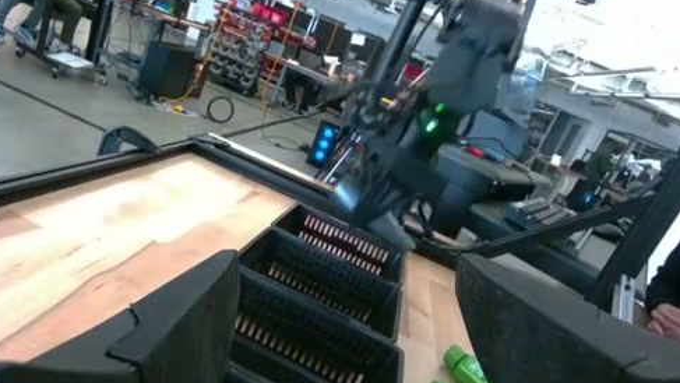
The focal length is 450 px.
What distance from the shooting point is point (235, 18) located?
4205 millimetres

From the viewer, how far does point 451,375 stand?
44.8 centimetres

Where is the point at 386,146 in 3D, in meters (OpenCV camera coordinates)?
(0.050, -0.050, 0.507)

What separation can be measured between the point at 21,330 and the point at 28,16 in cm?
467.8

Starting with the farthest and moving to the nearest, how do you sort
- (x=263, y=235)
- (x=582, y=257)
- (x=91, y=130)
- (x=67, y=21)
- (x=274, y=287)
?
1. (x=67, y=21)
2. (x=91, y=130)
3. (x=582, y=257)
4. (x=263, y=235)
5. (x=274, y=287)

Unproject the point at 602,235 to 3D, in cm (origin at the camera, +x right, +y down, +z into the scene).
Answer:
(50.2, 8.5, 90.0)

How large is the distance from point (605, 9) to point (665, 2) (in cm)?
40.0

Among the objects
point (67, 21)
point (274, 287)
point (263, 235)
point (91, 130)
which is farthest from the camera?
point (67, 21)

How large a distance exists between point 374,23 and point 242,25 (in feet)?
4.21

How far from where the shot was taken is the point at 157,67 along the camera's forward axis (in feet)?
12.74

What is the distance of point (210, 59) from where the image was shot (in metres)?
4.31

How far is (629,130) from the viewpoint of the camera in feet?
12.19

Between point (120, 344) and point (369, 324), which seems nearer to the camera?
point (120, 344)

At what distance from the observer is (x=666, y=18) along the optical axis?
375.8 centimetres

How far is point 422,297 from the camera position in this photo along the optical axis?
1.952 ft

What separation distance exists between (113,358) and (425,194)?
18.31 inches

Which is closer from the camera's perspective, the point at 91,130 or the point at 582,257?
the point at 582,257

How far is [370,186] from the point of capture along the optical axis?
51.6 centimetres

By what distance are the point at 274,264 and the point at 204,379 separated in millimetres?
411

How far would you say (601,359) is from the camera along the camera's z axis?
0.211 feet

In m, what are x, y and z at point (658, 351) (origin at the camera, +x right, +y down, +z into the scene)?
(0.044, 0.022, 0.065)

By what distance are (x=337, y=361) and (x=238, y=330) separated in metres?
0.09

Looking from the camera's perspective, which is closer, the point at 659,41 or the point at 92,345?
the point at 92,345
